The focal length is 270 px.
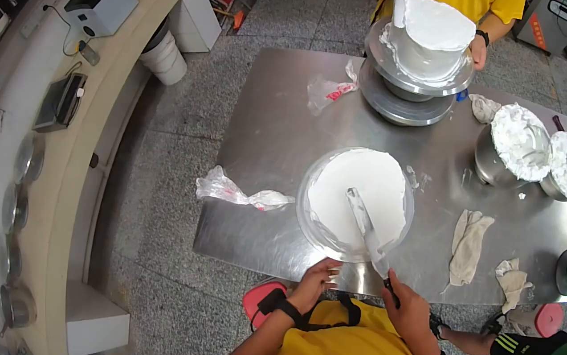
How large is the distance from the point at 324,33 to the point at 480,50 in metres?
1.53

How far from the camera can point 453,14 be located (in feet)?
1.51

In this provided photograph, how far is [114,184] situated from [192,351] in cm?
128.2

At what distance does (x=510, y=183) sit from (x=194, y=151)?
1729 mm

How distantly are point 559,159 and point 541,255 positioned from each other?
13.11 inches

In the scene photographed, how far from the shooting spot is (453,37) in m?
0.44

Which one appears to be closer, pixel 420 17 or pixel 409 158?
pixel 420 17

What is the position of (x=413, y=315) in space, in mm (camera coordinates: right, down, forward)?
(228, 259, 417)

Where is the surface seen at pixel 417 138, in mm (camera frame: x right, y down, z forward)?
(434, -128, 814)

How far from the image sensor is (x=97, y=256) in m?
1.62

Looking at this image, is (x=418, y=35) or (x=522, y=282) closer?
(x=418, y=35)

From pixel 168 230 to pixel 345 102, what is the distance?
1369 millimetres

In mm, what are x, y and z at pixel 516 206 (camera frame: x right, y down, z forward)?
(774, 108, 669)

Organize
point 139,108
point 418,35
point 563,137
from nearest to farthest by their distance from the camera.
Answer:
point 418,35 → point 563,137 → point 139,108

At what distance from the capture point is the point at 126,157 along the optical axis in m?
1.91

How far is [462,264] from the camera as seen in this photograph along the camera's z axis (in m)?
0.63

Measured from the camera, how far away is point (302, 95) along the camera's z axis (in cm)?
88.1

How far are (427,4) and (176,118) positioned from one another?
179.1 centimetres

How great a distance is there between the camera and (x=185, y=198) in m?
1.69

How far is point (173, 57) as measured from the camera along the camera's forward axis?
1754 mm

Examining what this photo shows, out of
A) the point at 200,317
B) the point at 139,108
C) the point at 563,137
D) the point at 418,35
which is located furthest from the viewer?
the point at 139,108

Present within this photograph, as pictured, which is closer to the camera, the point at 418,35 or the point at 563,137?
the point at 418,35

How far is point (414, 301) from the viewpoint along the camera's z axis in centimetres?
42.9
